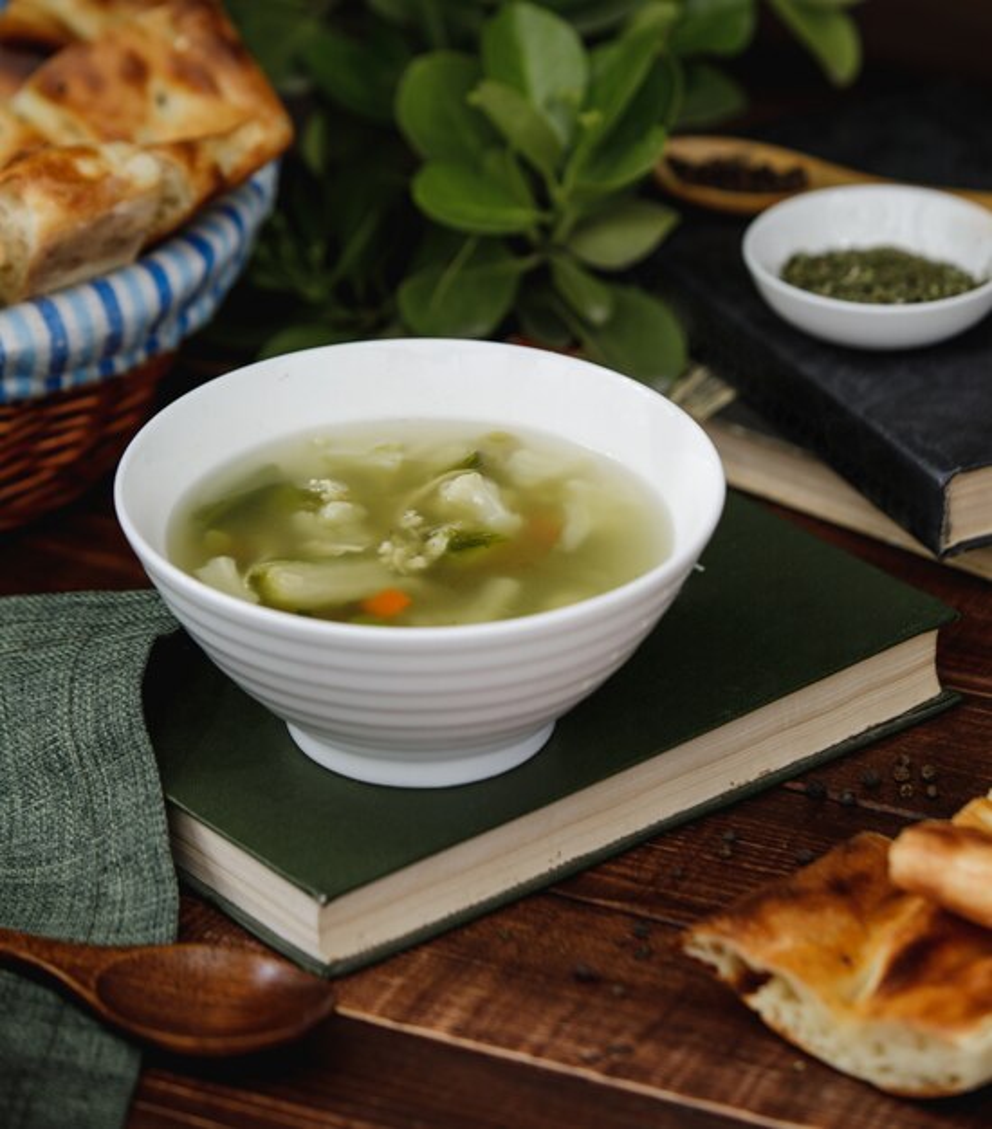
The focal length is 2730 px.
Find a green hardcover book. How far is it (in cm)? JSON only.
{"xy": [596, 776], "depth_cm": 72.4}
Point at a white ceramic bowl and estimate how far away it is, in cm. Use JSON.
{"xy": [419, 670], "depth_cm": 66.4}
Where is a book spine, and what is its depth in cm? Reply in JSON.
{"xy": [817, 417], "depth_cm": 91.2}
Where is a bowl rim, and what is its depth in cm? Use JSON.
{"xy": [439, 630], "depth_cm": 65.8}
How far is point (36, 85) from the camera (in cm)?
89.8
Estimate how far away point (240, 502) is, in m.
0.759
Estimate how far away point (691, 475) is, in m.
0.739
